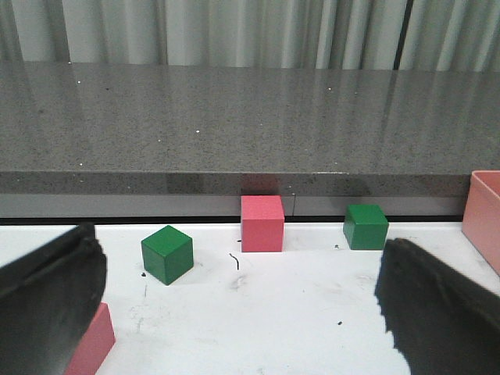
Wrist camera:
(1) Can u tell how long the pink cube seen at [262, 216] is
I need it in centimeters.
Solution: 8.2 centimeters.
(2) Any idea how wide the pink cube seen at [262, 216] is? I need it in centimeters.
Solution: 5.8 centimeters.
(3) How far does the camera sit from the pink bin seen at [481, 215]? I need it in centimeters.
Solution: 55.2 centimeters.
